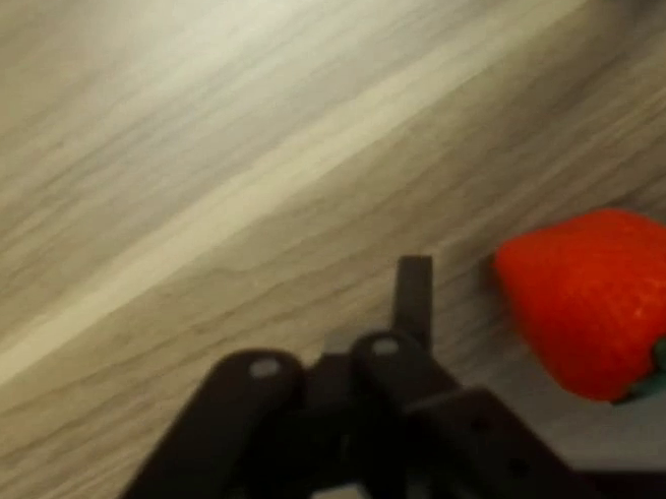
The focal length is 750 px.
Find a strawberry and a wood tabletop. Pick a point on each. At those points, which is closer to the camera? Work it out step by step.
Strawberry: at (587, 292), depth ≈ 15.3 cm
Wood tabletop: at (123, 160), depth ≈ 19.5 cm
Depths: 15.3 < 19.5
Closer: strawberry
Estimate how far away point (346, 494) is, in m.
0.209
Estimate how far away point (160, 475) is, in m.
0.091
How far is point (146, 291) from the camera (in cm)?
20.1
